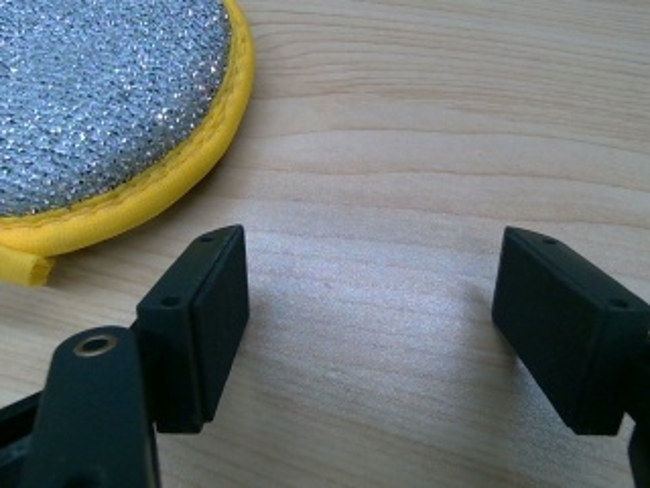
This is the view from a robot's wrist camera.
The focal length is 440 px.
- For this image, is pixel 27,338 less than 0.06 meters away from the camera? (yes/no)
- No
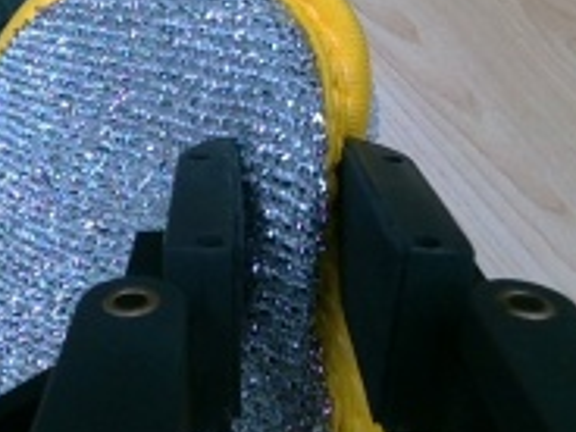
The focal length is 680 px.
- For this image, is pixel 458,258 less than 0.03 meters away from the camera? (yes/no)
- No
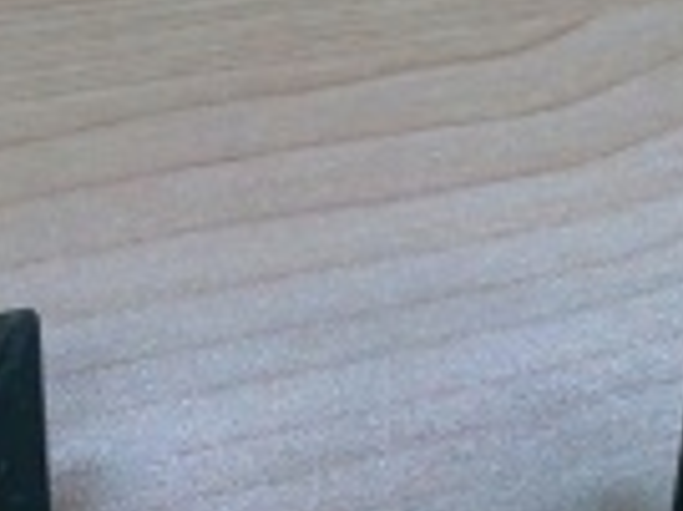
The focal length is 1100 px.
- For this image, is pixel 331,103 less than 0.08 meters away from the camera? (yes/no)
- No
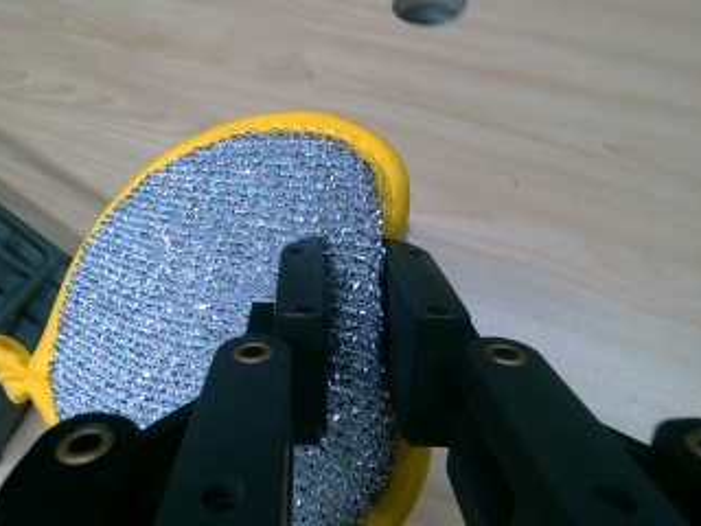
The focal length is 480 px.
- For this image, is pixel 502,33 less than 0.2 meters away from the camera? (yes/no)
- No
